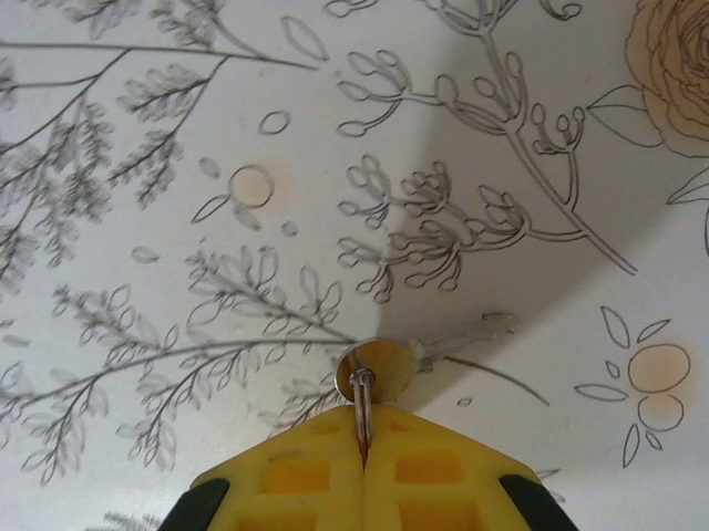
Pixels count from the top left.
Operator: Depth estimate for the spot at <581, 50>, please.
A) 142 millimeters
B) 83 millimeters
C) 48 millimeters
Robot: B
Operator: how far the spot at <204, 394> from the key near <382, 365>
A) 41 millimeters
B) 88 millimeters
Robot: A
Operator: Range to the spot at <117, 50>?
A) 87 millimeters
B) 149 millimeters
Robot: A
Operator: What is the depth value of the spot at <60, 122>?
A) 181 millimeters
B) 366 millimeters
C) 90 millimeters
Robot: C
